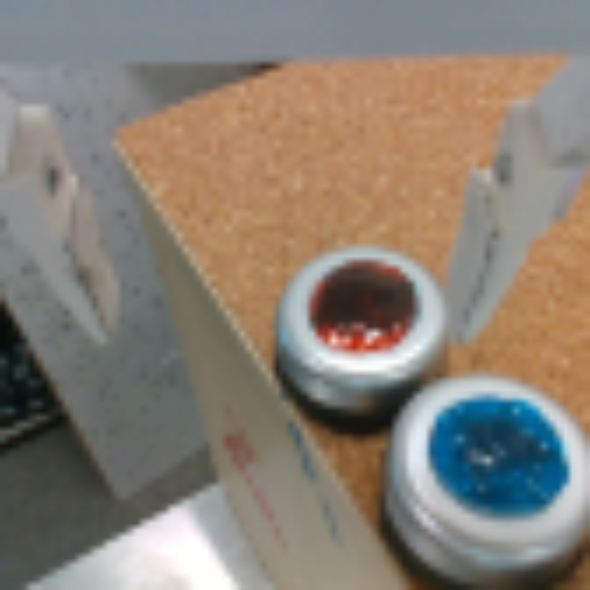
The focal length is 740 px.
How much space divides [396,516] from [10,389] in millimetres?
1871

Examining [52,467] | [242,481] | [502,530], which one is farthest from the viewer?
[52,467]

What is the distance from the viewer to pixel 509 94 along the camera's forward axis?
1.383ft

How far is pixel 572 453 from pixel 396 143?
0.695 ft

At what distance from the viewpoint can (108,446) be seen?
5.310ft

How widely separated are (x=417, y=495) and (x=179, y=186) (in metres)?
0.224

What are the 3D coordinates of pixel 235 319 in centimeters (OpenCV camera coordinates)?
(-3.0, 1.1, 33.3)

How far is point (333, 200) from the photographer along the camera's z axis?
0.377 m

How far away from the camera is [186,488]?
69.85 inches

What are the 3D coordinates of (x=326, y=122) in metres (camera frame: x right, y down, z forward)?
(0.014, -0.098, 0.417)

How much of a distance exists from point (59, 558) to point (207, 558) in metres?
1.131

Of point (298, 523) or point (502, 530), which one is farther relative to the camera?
point (298, 523)

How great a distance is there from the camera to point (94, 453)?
63.30 inches

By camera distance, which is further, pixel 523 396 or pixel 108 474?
pixel 108 474

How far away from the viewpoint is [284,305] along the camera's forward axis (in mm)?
288

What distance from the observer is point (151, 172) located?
401 mm

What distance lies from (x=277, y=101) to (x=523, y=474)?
275 millimetres

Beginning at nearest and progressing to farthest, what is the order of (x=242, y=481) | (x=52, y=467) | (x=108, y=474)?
(x=242, y=481)
(x=108, y=474)
(x=52, y=467)

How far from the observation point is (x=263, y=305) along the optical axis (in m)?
0.337

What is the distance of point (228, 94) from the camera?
440mm

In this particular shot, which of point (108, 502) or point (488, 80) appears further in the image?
point (108, 502)

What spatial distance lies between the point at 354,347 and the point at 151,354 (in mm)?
1304

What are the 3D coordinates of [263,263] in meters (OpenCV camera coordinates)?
(-0.019, -0.016, 0.353)
